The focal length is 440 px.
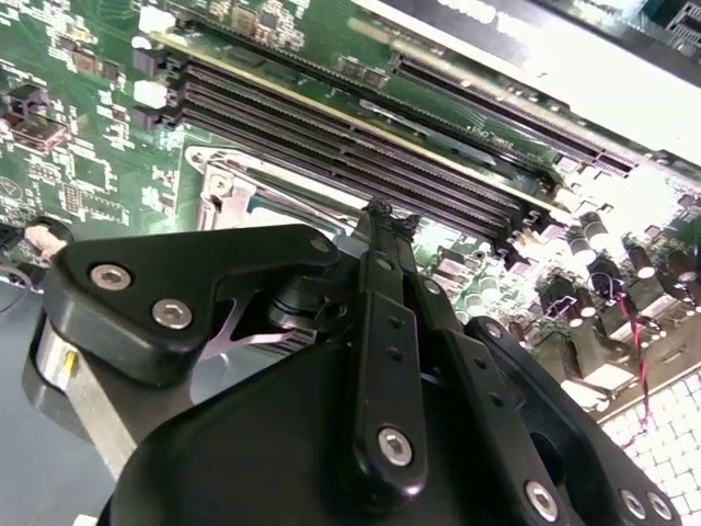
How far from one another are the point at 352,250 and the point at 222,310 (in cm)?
4.5

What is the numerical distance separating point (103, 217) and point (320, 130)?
4.70 inches

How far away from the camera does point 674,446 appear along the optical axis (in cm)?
16.6

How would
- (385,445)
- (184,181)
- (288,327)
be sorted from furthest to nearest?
(184,181) > (288,327) > (385,445)

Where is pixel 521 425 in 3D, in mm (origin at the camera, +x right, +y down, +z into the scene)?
(32, 30, 79)

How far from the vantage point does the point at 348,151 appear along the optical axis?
0.161 meters

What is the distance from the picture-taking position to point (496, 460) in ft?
0.223

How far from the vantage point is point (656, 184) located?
15.8 centimetres

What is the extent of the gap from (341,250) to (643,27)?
0.344 feet

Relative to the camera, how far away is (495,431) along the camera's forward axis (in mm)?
74

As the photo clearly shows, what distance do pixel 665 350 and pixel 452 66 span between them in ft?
0.565

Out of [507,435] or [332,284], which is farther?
[332,284]

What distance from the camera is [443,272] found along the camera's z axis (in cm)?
19.3

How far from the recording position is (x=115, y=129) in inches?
6.81

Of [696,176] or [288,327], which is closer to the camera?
[696,176]

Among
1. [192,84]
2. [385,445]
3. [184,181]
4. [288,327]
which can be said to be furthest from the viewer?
[184,181]

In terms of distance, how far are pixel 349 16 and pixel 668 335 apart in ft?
0.588

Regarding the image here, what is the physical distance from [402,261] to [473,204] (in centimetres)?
5.5

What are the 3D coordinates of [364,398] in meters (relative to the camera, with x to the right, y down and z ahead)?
(0.002, 0.021, 0.067)

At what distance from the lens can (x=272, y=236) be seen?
105 mm

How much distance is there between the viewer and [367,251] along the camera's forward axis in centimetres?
12.2

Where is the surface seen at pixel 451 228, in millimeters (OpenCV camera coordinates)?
(42, -13, 177)

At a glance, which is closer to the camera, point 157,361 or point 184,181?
point 157,361
